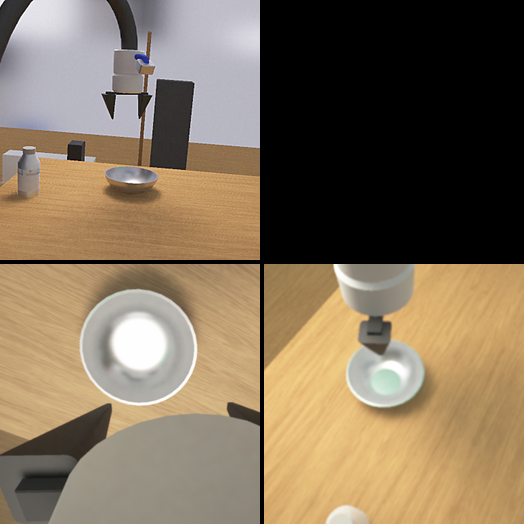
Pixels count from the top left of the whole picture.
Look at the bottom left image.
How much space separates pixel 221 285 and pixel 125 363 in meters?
0.160

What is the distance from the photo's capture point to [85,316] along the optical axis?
1.005 feet

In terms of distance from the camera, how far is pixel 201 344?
11.94 inches

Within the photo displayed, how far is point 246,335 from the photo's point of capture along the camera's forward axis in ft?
0.955

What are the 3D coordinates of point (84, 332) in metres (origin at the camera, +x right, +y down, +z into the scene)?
(-0.052, -0.072, 0.271)

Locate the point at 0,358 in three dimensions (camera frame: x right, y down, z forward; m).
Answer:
(-0.181, -0.050, 0.344)

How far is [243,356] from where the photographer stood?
0.995ft

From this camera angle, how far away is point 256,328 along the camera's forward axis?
0.937ft

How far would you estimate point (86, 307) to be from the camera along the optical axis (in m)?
0.301

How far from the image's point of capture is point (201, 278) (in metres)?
0.270

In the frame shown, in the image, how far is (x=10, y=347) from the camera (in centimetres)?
33.6
